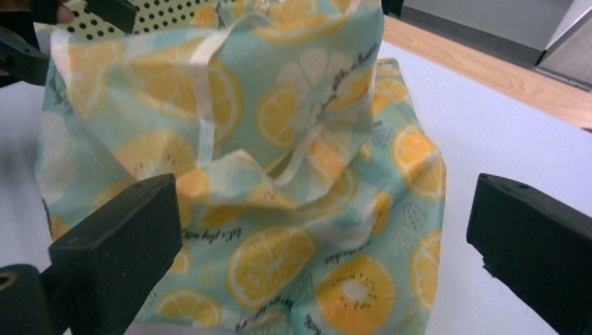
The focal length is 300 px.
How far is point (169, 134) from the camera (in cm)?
13.9
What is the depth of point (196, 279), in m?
0.16
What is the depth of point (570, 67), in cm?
132.8
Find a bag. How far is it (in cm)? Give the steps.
Pixel: (279, 210)
Endpoints: (37, 167), (444, 167)
Apparent span = 444 - 37 = 407 px
Physical span ~ 22.3 cm
Depth = focal length * physical span / apparent span = 300 * 22.3 / 407 = 16.4 cm
